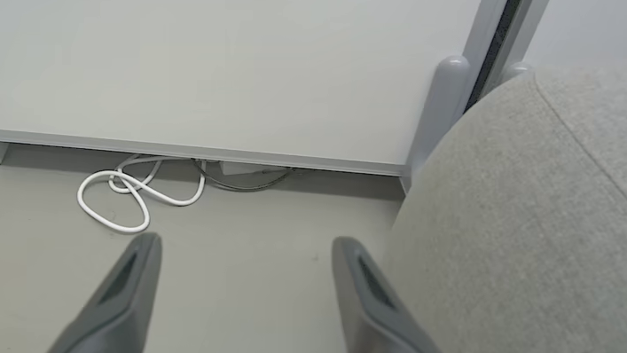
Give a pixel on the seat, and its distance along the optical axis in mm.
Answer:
(617, 264), 164 mm

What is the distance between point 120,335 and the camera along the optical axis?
2.90 inches

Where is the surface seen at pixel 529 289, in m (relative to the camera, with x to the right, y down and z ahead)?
(0.089, 0.047, 0.188)

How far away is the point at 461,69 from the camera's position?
1.915ft

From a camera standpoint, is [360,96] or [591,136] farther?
[360,96]

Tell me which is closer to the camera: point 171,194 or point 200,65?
point 200,65

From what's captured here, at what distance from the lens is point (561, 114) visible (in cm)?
24.5

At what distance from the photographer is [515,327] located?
185mm

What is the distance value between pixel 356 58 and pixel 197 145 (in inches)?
10.04

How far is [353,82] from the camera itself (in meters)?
0.595

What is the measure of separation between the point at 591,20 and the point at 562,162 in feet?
1.421

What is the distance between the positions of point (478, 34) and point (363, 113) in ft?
0.534

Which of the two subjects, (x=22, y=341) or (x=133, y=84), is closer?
(x=22, y=341)

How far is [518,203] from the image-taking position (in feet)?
0.724

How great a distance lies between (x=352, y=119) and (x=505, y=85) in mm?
319

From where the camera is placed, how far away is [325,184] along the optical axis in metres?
0.743

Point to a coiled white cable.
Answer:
(129, 198)

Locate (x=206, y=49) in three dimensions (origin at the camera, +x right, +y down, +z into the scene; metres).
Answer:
(-0.139, -0.162, 0.560)

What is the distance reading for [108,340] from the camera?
0.070m
